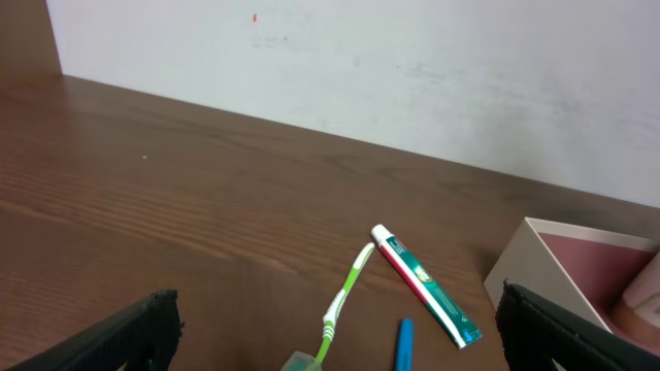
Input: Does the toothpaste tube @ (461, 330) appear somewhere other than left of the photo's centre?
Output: yes
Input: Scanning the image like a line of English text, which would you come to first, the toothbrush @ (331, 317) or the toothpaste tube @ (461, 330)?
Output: the toothbrush
